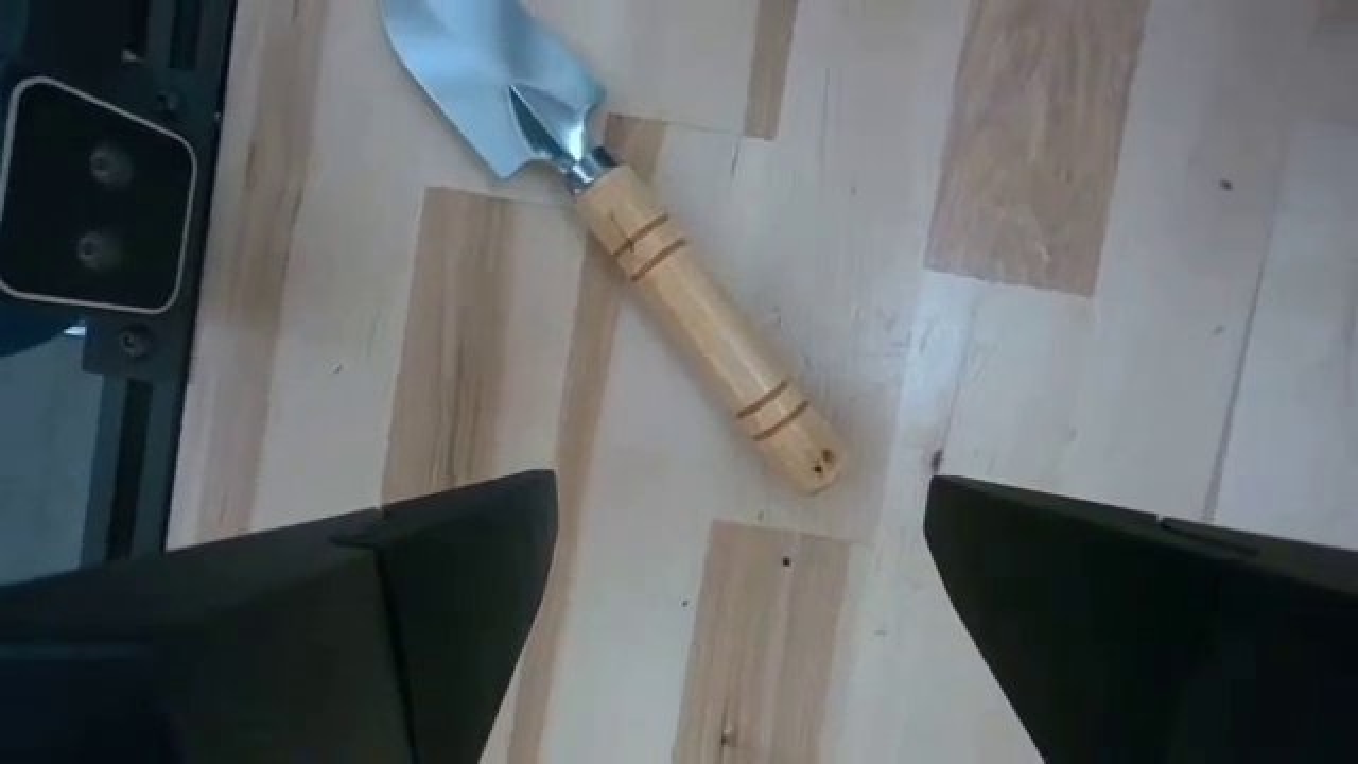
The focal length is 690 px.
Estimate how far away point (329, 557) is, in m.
0.057
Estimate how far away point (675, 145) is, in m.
0.180
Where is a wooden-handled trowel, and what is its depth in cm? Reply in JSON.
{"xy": [512, 88], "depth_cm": 17.0}
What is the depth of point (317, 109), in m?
0.178
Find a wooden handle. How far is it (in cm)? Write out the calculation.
Pixel: (786, 425)
Endpoints: (599, 181), (829, 484)
Apparent size = √((829 - 599)² + (484 - 181)²) = 380 px
True size ≈ 9.2 cm
Distance from the camera = focal length × true size / apparent size = 690 × 9.2 / 380 = 16.7 cm
